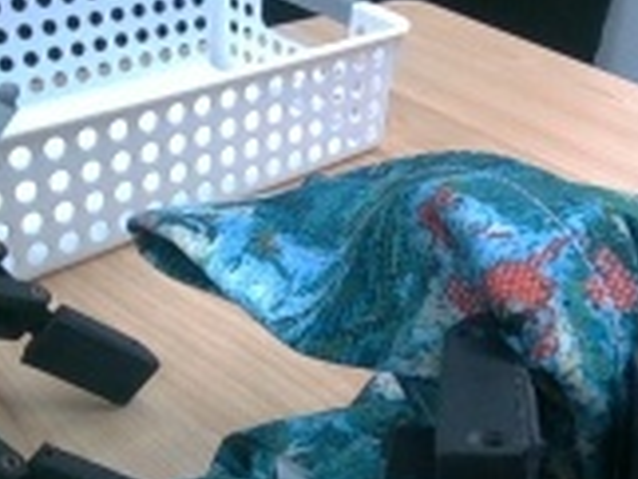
[request] Which is further off, the spot at (120, 21) or the spot at (529, 417)?
[reply] The spot at (120, 21)
[request] What's the camera's distance to the spot at (624, 160)? A rough figure will do.
[reply] About 52cm
[request] What distance is the spot at (219, 152) from the camera at? A rough figure will do.
[reply] About 43cm
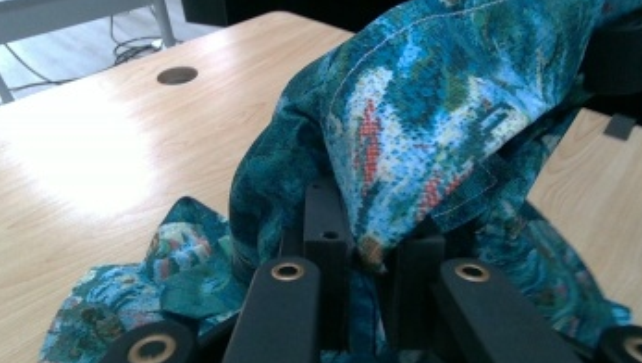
[request] Which is further off, the spot at (356, 115) or the spot at (544, 206)?
[reply] The spot at (544, 206)
[request] What's the camera's distance to the spot at (507, 254)? A rough figure will do.
[reply] About 13cm
[request] What distance is the spot at (343, 171) from the camera at? A rough figure will do.
[reply] About 9cm
